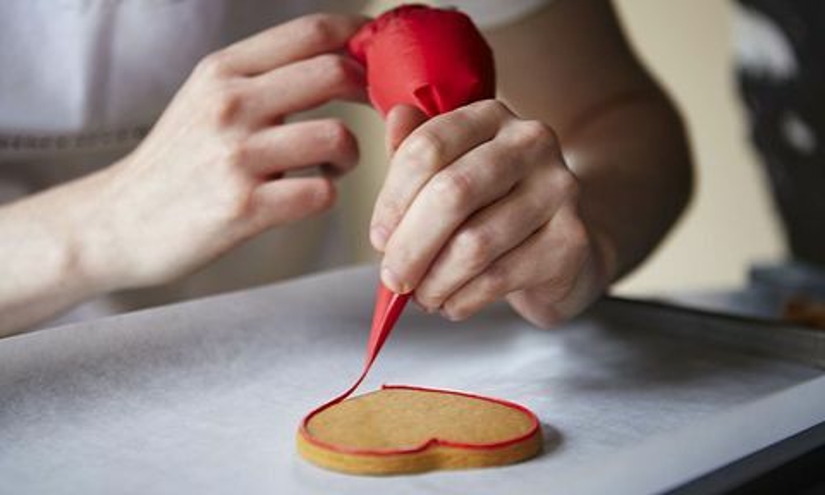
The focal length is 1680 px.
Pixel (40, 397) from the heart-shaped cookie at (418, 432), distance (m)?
0.150 m or so.
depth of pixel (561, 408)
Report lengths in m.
It's about 0.644 m away.
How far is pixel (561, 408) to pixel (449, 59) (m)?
0.140 m or so.
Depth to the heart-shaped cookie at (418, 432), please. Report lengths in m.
Roughly 0.590 m from the viewpoint.
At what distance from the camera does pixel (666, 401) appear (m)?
About 0.656 m.
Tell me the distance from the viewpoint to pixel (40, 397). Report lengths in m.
About 0.637 m.
